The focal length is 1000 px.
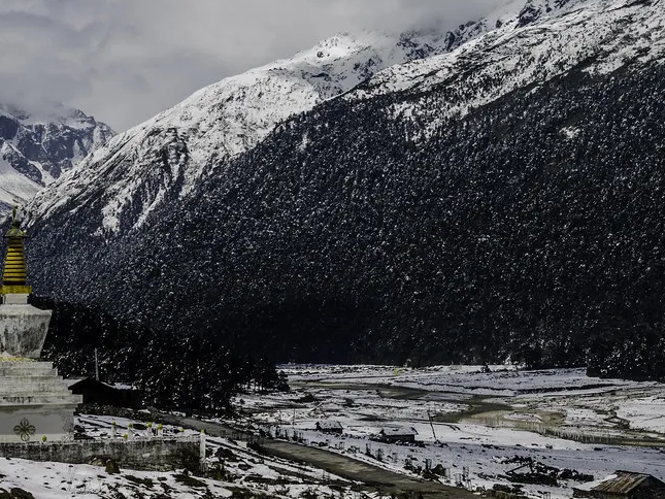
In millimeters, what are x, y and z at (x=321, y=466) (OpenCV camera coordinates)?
(-620, 11789, 54270)

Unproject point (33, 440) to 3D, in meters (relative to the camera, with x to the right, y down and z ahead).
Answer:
(-10.17, 6.51, 33.80)

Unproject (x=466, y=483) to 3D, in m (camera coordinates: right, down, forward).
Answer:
(7.62, 13.31, 57.10)

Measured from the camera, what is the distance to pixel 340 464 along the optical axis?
182 feet

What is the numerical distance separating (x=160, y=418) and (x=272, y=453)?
13.1 metres

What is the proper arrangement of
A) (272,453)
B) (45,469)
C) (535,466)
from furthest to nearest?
(535,466) > (272,453) > (45,469)

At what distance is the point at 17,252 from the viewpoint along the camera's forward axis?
3663 cm

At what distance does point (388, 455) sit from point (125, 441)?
4019 centimetres

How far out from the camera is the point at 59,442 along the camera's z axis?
32.7 m

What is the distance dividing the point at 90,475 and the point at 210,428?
39443 mm

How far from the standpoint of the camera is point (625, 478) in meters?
56.7

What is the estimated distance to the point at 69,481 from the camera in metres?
27.8

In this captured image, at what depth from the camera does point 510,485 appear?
59506 millimetres

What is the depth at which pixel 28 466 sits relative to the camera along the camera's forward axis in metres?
29.5

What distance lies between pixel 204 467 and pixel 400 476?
1883 centimetres

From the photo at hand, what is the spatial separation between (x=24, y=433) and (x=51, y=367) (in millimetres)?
2563

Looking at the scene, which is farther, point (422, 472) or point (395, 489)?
point (422, 472)

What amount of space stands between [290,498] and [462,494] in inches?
626

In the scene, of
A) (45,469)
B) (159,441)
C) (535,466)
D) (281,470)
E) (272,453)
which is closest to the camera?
(45,469)

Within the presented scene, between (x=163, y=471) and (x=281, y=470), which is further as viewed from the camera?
(x=281, y=470)

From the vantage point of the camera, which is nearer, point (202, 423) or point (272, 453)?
point (272, 453)

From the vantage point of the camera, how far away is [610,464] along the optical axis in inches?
3126

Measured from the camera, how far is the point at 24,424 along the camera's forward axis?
34359 millimetres
